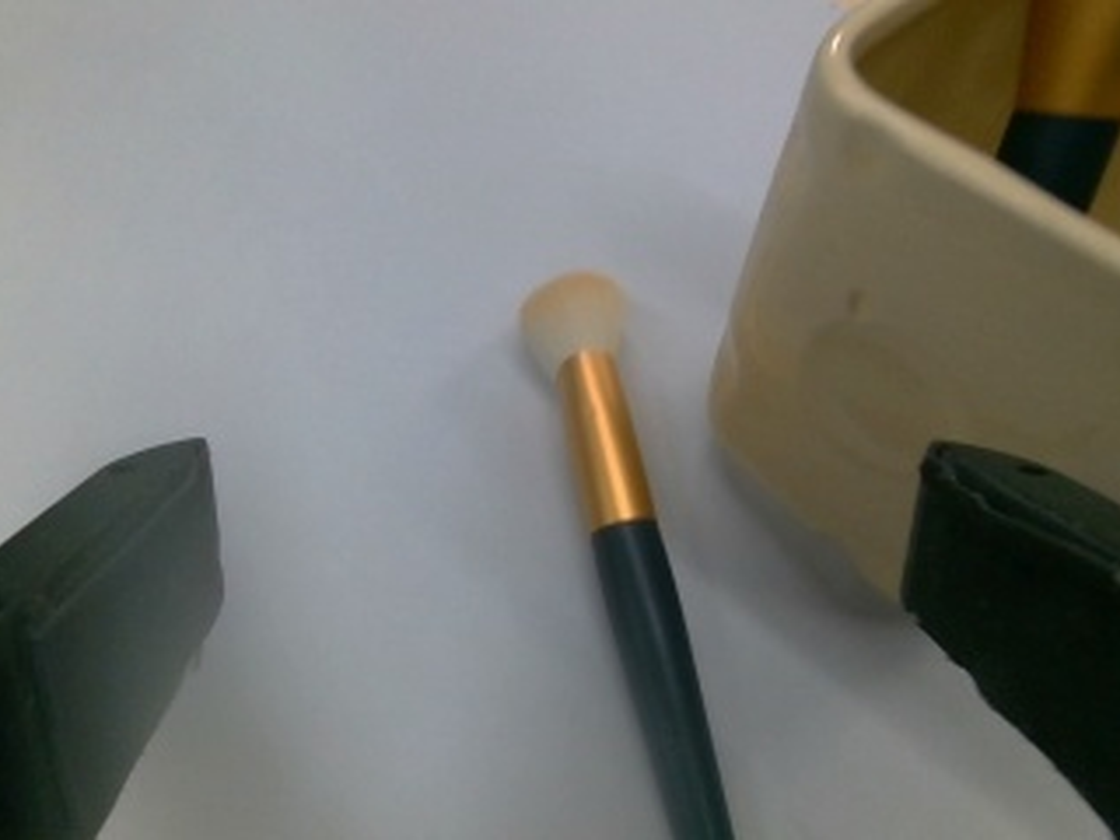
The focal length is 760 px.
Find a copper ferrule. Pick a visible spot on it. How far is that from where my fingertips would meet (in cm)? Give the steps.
Where the fingertips would meet: pixel (552, 476), depth ≈ 11.2 cm
Copper ferrule: pixel (600, 421), depth ≈ 18.9 cm
Forward = object depth - fingertip depth = 18.9 - 11.2 = 7.7 cm
Right of the fingertips ≈ 1.8 cm
Down from the fingertips ≈ -0.8 cm
Distance = √(forward² + right² + down²) = √(7.7² + 1.8² + (-0.8)²) = 7.9 cm
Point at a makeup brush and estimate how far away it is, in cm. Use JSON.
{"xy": [1097, 43], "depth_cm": 12.3}
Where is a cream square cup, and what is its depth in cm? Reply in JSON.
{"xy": [960, 313], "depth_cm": 11.2}
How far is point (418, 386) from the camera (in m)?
0.220
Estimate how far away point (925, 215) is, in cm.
10.8
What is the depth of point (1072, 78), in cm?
12.6
